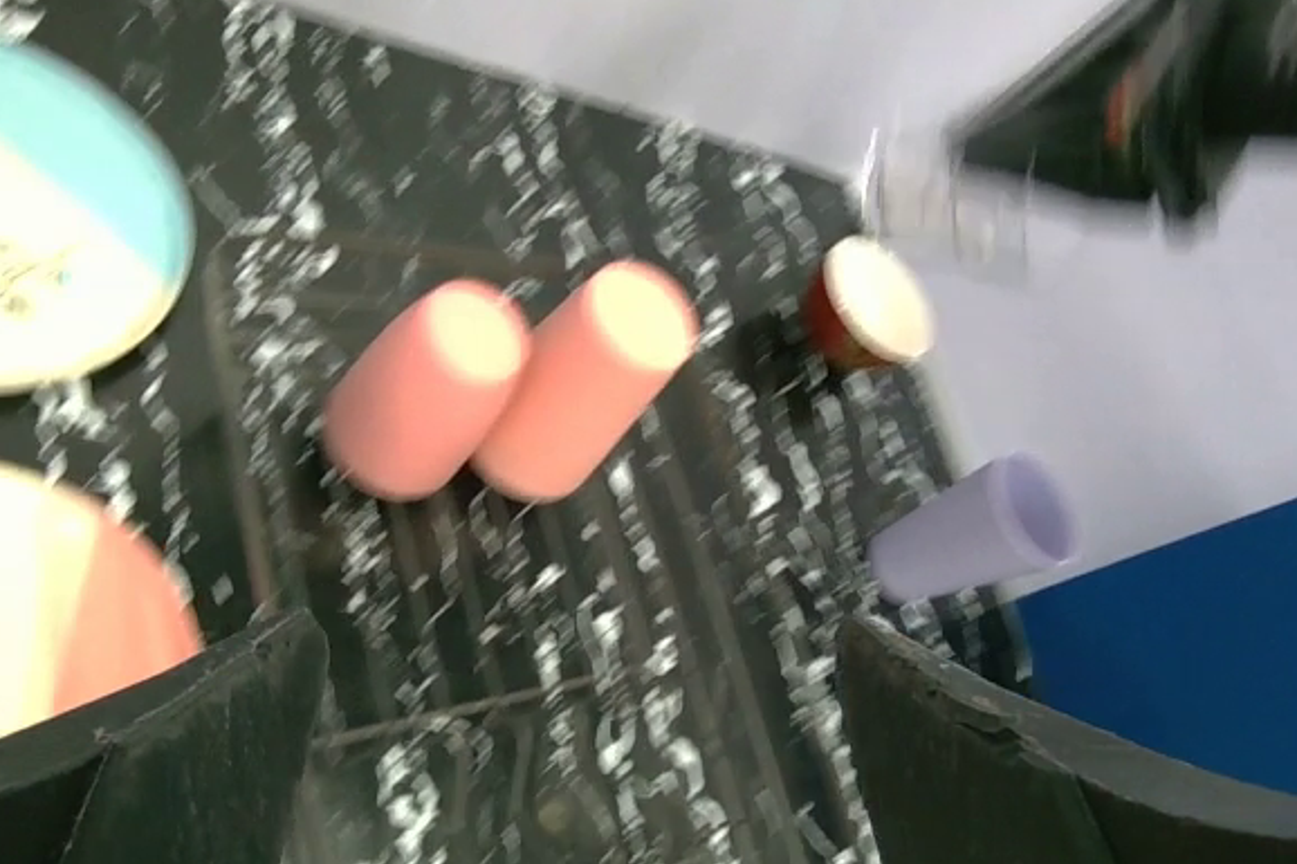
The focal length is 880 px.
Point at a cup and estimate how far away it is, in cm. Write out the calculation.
Location: (999, 526)
Edge pixels: (871, 564), (1063, 500)
Apparent size = √((1063 - 871)² + (564 - 500)²) = 202 px
Actual size ≈ 14.3 cm
Depth = focal length · actual size / apparent size = 880 · 14.3 / 202 = 62.3 cm
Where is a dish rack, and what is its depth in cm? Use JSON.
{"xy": [584, 833], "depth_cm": 47.6}
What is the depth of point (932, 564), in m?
0.643
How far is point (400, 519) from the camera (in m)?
0.489
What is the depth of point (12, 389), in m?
0.405
